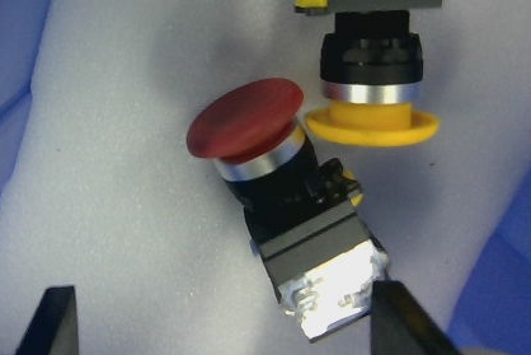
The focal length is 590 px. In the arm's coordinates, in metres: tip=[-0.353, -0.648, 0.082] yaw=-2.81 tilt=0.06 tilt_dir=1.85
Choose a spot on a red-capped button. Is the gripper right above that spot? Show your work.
Red-capped button: pixel (249, 120)
Going straight down, the gripper lands at: (211, 227)
Gap right in the picture ~ 0.010 m
Gap up in the picture ~ 0.046 m
Picture right, in the arm's axes = (cos(yaw), sin(yaw)) = (cos(-2.81), sin(-2.81)) = (-0.946, -0.326)
Picture up, in the arm's axes = (-sin(yaw), cos(yaw)) = (0.326, -0.946)
Move = gap right * picture right + gap up * picture up = 0.010 * (-0.946, -0.326) + 0.046 * (0.326, -0.946) = (0.006, -0.047) m
Goal = tip + move = (-0.353, -0.648) + (0.006, -0.047) = (-0.347, -0.695) m
Distance to move = sqrt(0.006**2 + (-0.047)**2) = 0.047 m
Lined up (within 0.02 m)? 0.047 >= 0.02, so no
